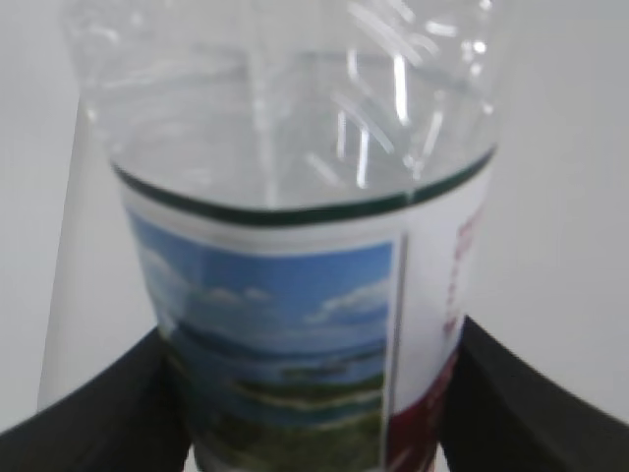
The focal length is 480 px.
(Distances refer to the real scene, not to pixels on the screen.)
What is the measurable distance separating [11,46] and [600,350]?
483mm

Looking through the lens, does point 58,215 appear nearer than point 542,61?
No

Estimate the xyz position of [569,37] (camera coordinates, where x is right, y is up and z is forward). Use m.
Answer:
(0.149, 0.106, 0.287)

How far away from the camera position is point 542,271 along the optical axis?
11.02 inches

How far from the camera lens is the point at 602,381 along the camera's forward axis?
268 mm

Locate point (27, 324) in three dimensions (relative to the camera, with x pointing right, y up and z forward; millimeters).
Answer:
(-243, -90, 409)

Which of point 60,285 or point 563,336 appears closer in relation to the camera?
point 563,336

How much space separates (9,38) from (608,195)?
45.8 cm

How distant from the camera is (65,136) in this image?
431 millimetres

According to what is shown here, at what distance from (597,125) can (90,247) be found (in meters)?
0.36

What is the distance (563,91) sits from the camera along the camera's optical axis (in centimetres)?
28.6

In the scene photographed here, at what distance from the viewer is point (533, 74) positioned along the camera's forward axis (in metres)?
0.29

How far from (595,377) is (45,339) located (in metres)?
0.39

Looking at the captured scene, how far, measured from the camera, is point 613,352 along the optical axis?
10.53 inches

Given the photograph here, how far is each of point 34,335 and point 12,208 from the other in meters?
0.11

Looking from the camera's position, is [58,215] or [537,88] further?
[58,215]

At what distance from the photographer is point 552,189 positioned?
0.28m

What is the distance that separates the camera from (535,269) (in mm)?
281

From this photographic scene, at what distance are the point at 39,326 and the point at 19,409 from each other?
67 mm

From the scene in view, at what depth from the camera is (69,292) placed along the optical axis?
0.38 metres

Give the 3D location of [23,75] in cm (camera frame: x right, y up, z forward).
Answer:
(-25.3, 12.3, 41.9)
